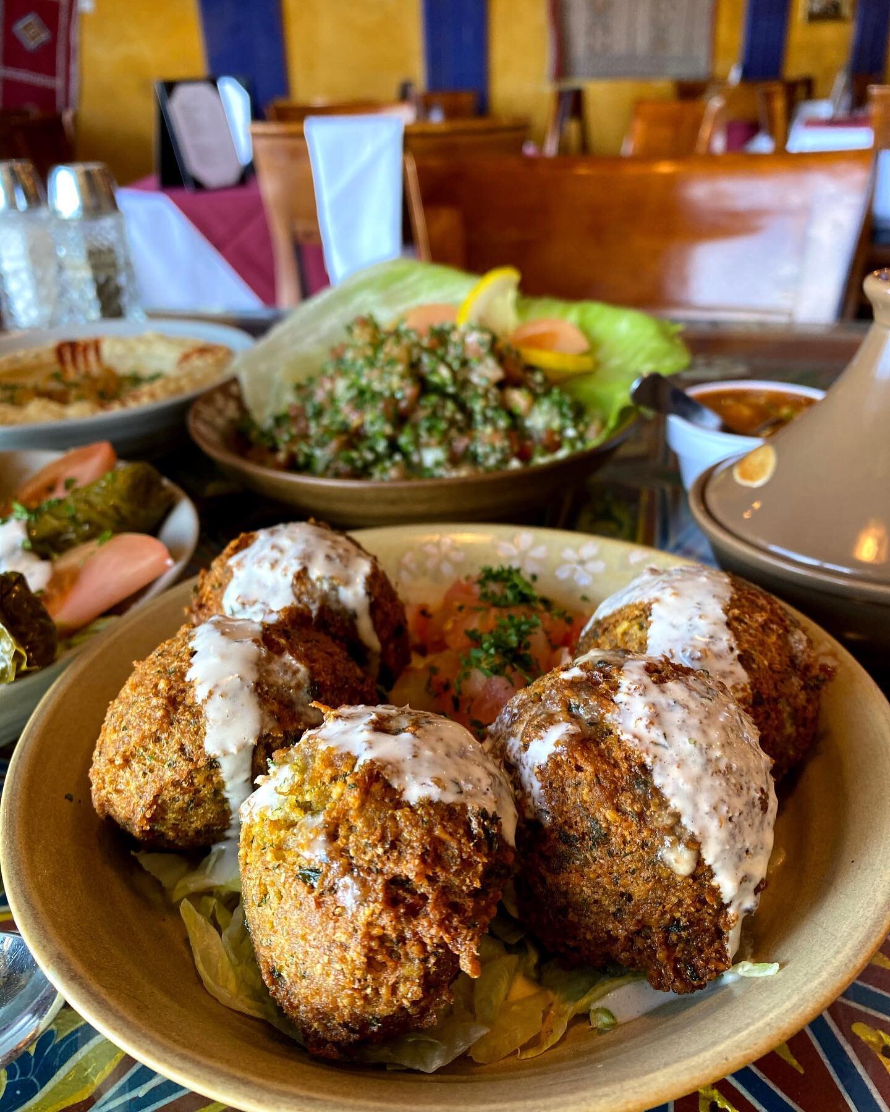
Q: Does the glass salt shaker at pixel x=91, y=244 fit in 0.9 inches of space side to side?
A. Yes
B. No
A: B. No
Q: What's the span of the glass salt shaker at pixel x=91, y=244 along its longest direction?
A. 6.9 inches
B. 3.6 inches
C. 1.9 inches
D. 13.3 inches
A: B. 3.6 inches
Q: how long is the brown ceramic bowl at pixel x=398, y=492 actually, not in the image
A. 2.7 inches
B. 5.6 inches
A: B. 5.6 inches
